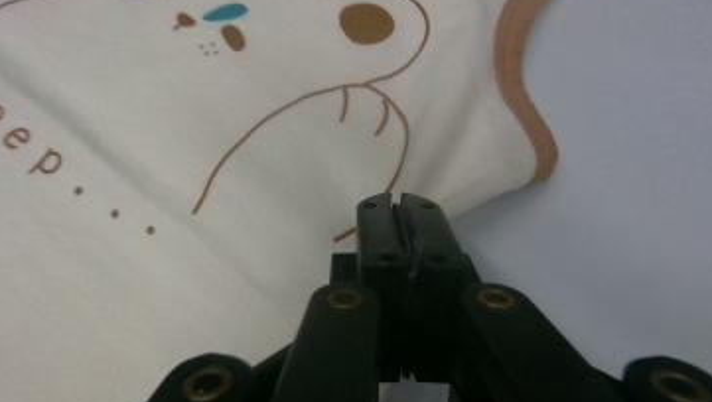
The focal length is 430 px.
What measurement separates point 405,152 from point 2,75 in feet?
0.459

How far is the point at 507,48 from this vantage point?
0.161 m

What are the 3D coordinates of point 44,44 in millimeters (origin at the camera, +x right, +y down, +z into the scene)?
(-112, -56, 153)

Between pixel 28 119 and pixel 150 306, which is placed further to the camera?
pixel 28 119

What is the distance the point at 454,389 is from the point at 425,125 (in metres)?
0.091

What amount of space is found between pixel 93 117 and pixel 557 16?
175 millimetres

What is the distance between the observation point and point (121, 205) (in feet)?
0.417

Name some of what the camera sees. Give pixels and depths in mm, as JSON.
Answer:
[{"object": "curved brown binding", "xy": [515, 73], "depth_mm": 156}]

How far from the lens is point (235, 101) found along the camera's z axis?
146mm

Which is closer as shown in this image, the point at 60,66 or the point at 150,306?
the point at 150,306

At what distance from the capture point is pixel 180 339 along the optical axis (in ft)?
0.365

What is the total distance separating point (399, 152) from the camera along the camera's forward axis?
0.458ft

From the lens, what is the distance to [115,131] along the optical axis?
0.454 ft

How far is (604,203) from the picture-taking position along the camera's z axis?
0.444 feet

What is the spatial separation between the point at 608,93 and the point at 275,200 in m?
0.124

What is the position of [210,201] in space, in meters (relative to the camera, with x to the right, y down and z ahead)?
(-0.044, 0.000, 0.129)

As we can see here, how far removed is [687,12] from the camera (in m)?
0.176
